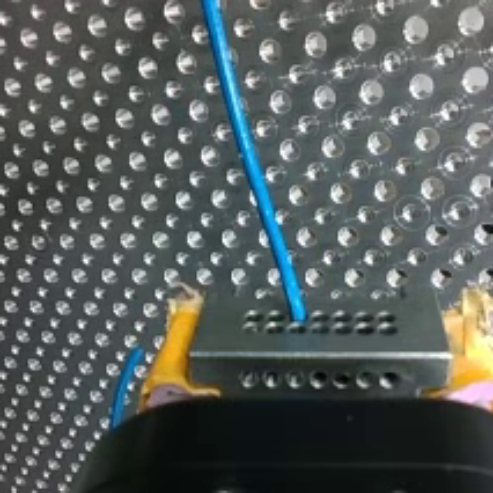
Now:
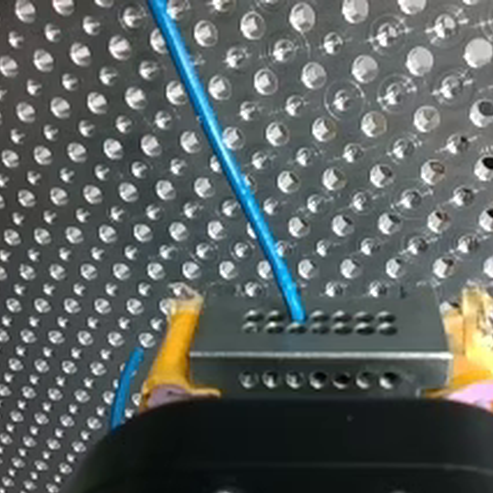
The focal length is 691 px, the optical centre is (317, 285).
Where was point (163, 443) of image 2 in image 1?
on the gripper
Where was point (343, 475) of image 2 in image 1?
on the gripper
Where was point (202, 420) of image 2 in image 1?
on the gripper
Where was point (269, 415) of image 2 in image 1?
on the gripper
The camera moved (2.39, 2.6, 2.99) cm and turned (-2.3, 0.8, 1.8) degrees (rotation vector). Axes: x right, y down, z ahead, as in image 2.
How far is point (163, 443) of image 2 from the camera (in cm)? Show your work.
Same point in image 1: it moves with the camera, so can't triangulate
Estimated depth: about 8.5 cm
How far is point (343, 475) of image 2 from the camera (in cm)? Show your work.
Same point in image 1: it moves with the camera, so can't triangulate
Estimated depth: about 8.0 cm
